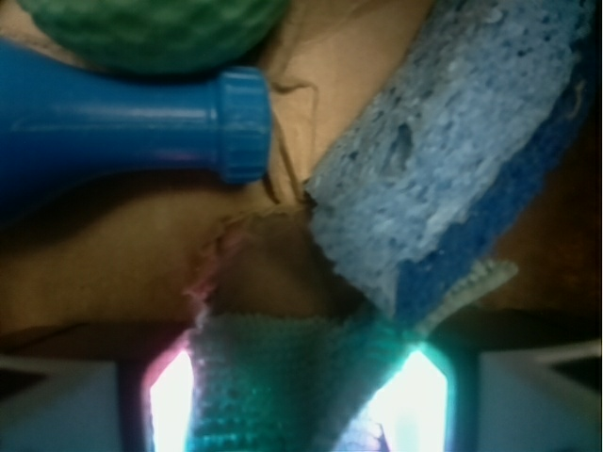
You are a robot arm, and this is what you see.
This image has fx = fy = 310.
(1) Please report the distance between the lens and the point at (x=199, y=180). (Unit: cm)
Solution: about 5.8 centimeters
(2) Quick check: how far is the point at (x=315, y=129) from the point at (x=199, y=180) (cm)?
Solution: about 2.3 centimeters
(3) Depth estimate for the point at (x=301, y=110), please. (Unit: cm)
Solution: about 5.3 centimeters
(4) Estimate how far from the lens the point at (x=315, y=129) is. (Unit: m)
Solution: about 0.054 meters
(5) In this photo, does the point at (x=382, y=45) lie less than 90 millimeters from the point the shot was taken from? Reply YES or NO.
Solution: YES
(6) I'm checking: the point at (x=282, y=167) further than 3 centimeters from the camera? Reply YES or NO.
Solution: YES
